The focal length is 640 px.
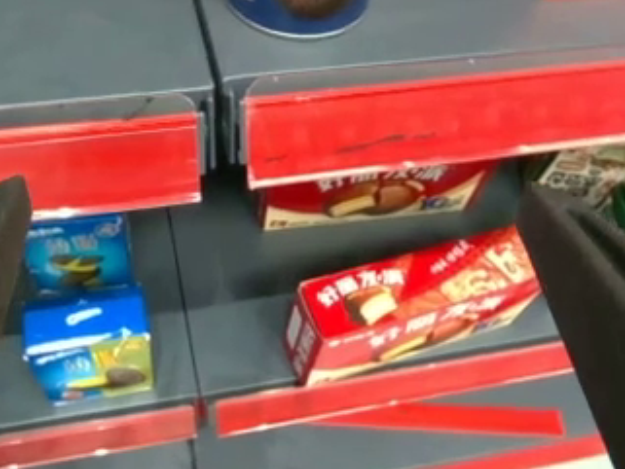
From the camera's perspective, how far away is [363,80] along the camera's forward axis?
30.2 centimetres

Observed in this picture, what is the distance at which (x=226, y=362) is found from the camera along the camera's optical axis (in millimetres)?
646

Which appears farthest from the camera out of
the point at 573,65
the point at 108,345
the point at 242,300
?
the point at 242,300

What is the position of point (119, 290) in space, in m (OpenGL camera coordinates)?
(-0.162, -0.048, -0.521)

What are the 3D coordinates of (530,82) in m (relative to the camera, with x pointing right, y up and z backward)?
(0.104, 0.073, -0.319)

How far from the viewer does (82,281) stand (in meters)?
0.598

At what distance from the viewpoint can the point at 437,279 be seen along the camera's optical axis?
1.992 feet

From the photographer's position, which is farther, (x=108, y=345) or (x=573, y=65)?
(x=108, y=345)

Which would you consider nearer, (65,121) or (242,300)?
(65,121)

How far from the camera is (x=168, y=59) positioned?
27.8 cm

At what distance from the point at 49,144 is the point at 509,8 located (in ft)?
0.763

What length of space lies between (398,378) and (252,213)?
243mm

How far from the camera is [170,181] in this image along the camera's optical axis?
0.942 ft

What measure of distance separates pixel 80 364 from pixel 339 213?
34.3cm

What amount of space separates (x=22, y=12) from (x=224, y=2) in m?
0.095

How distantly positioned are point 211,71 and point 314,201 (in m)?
0.427

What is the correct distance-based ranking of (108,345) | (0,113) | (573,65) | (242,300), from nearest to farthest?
(0,113)
(573,65)
(108,345)
(242,300)

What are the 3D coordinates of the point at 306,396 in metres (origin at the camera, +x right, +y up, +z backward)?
(-0.008, -0.163, -0.650)

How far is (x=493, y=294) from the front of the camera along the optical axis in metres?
0.620

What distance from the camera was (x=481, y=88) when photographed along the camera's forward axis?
0.315 meters

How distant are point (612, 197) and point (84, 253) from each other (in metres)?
0.528

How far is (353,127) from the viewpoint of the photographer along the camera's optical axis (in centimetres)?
31.0

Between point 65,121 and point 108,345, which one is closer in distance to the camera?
point 65,121
